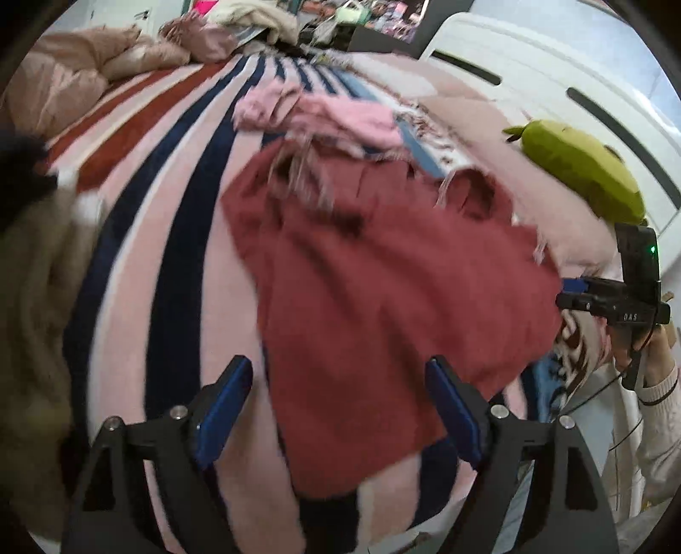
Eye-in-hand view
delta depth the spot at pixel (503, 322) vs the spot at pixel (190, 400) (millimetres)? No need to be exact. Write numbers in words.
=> fifty millimetres
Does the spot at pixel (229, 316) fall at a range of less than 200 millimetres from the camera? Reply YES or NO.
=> YES
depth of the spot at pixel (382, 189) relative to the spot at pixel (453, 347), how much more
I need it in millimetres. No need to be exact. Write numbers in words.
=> one hundred eighteen millimetres
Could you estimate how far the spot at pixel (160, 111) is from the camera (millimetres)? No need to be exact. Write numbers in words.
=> two hundred eighty-nine millimetres
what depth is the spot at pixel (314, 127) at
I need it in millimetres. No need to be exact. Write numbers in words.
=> three hundred twenty-seven millimetres
